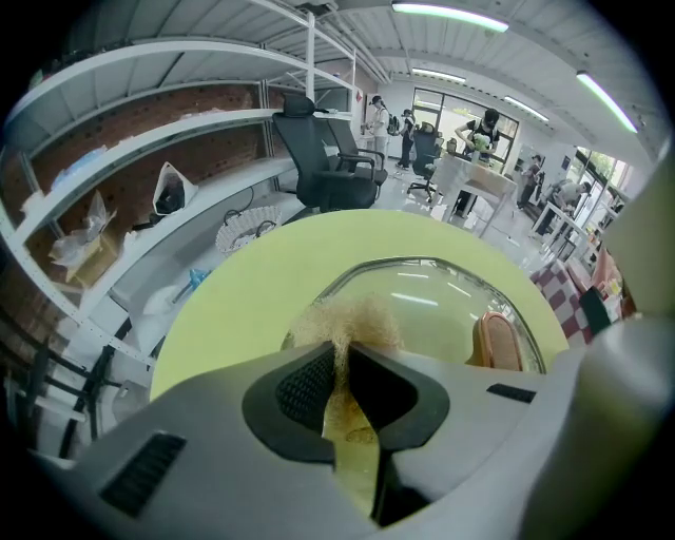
Q1. How far back from the lens is the spot at (346, 189), in cm? Tell me briefly.
A1. Estimated at 114.0 cm.

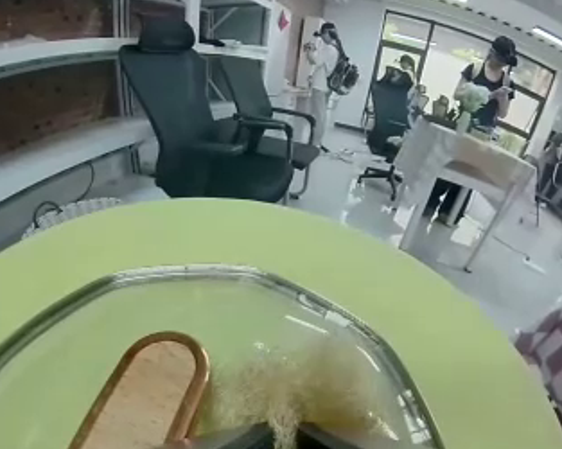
Q2. How far back from the lens is the spot at (182, 184), in cm? Tell me briefly.
A2. Estimated at 115.2 cm.

